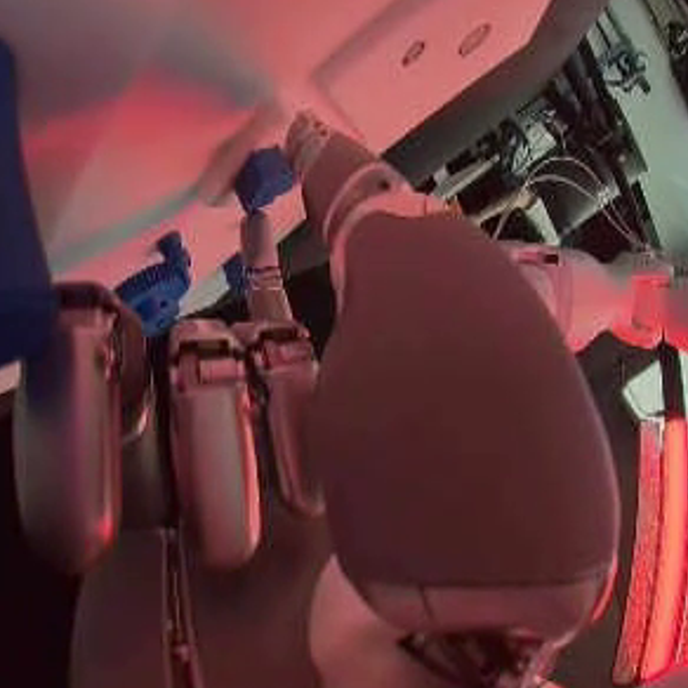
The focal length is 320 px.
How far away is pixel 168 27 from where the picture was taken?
5.4cm

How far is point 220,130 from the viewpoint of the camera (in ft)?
0.342

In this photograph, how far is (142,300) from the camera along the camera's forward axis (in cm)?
16.1

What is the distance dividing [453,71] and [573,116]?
53.7 centimetres

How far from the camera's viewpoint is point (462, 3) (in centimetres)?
9.7

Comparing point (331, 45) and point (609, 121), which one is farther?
point (609, 121)

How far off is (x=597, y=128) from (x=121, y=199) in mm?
692

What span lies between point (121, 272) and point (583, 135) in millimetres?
730

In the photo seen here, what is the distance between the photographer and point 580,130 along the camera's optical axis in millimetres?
458

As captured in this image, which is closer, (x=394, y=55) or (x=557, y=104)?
(x=394, y=55)

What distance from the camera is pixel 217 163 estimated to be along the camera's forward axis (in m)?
0.118

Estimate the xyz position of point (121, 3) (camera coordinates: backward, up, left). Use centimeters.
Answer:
(-4.1, 5.6, 4.8)

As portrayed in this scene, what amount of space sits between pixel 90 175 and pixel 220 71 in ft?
0.164

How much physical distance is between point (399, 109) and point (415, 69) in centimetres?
3.8

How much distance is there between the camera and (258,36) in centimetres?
7.5

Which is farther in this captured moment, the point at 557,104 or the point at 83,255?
the point at 557,104

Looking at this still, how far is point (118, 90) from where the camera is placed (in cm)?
5.9

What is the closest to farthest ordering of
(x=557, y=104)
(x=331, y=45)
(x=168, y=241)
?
(x=331, y=45) < (x=168, y=241) < (x=557, y=104)

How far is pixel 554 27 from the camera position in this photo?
0.200 metres

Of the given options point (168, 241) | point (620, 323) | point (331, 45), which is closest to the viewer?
point (331, 45)

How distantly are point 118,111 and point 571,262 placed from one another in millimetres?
392

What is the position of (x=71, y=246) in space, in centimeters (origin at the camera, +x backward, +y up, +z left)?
(-9.5, 2.7, 10.8)

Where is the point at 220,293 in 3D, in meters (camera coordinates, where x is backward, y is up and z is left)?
(-0.327, 0.042, 0.134)
